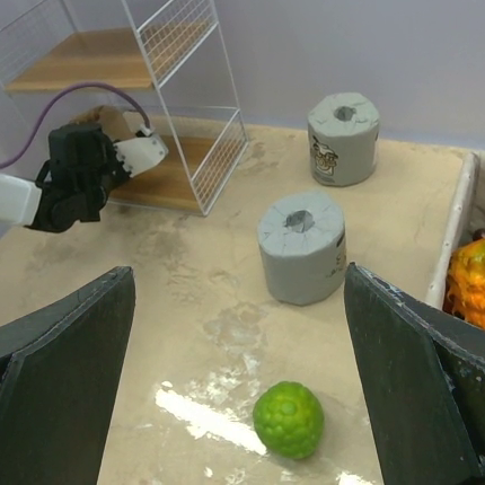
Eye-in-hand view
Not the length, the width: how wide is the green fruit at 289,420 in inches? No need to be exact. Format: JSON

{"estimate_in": 3}

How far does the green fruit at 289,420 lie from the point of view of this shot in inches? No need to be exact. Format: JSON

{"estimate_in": 17}

